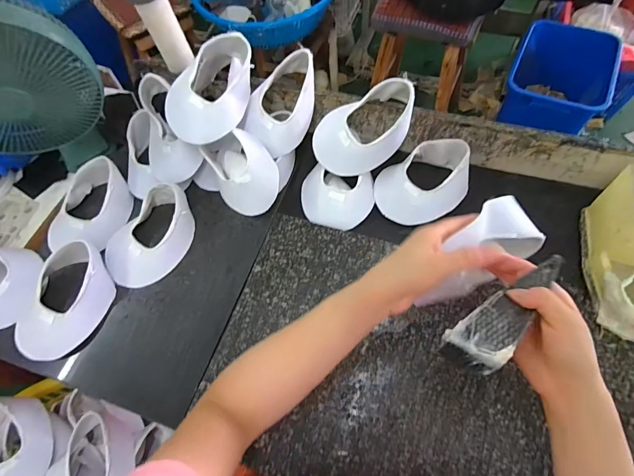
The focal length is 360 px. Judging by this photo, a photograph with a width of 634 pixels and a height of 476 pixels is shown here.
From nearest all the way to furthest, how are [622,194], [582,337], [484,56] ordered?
[582,337] → [622,194] → [484,56]

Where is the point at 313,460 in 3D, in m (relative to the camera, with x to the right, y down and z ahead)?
(-0.004, 0.265, 0.430)

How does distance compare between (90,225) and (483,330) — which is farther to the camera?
(90,225)

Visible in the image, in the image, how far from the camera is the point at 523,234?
15.80 inches

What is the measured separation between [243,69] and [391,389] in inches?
19.82

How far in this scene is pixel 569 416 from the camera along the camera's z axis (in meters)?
0.310

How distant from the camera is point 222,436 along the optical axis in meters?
0.317

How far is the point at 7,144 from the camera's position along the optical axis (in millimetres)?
567

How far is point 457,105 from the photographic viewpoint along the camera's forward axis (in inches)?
66.27

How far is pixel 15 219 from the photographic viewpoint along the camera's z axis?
66.5 centimetres

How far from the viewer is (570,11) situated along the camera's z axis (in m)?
1.397

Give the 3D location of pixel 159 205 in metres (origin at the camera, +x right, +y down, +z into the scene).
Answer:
(-0.276, -0.056, 0.633)

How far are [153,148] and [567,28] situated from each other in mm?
1481

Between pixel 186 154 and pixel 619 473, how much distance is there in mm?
643

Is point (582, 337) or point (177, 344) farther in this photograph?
point (177, 344)

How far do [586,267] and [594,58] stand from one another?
1139 mm

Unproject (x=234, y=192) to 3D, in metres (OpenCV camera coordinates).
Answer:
(-0.135, -0.075, 0.587)

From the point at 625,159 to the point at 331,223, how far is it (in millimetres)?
442

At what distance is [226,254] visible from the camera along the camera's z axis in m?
0.574

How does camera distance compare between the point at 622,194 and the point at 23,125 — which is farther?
the point at 23,125

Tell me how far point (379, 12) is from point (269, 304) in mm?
1128

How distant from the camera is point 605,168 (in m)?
0.559

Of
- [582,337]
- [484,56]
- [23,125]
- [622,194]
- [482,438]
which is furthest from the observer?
[484,56]
